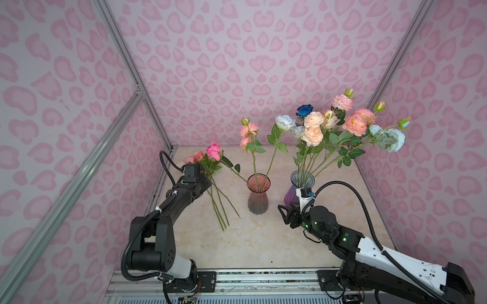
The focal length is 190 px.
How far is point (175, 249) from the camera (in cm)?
49.4
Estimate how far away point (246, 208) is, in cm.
95.0
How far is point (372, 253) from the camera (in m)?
0.511
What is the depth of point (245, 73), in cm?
92.3
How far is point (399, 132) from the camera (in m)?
0.589
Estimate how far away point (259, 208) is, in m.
0.908
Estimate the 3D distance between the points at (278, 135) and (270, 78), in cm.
37.5
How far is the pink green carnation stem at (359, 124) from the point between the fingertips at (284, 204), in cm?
39.3
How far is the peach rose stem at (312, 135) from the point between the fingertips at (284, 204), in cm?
29.3
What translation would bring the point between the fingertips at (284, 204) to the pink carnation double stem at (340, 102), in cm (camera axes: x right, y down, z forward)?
18.4, -38.2, -8.9
